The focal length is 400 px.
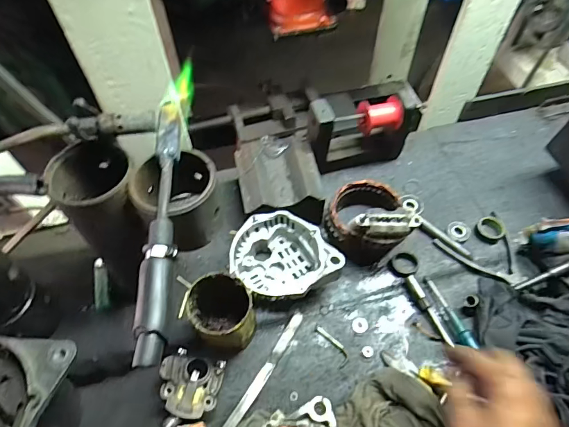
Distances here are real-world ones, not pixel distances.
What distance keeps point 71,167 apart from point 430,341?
19.84 inches

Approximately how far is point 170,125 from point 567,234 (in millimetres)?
544

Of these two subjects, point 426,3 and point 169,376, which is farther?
point 426,3

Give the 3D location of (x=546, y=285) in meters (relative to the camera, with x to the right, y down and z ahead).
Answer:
(0.394, 0.108, 0.596)

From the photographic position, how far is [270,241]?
23.92 inches

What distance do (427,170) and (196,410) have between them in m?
0.54

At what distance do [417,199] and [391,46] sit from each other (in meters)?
0.66

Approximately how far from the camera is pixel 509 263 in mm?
609

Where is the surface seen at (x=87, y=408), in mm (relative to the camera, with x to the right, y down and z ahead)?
(-251, 249, 505)

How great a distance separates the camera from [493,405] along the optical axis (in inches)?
13.35

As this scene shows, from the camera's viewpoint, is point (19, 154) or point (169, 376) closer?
point (169, 376)

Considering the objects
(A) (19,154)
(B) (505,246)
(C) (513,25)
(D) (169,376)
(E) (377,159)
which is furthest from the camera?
(C) (513,25)

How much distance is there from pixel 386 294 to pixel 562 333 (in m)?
0.22

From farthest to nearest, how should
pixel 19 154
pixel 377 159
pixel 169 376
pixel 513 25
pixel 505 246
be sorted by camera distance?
1. pixel 513 25
2. pixel 377 159
3. pixel 505 246
4. pixel 19 154
5. pixel 169 376

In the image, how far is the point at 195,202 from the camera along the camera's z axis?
390 millimetres

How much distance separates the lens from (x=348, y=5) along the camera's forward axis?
100.2 cm

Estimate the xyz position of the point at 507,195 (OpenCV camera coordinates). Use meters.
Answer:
(0.394, -0.032, 0.699)

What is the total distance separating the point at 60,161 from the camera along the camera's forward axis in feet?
1.40

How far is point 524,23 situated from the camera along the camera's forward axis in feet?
3.15

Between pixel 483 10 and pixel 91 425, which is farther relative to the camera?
pixel 483 10

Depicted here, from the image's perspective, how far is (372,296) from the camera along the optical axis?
1.916 ft

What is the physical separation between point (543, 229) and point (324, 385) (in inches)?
15.00

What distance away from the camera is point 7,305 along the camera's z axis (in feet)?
1.50
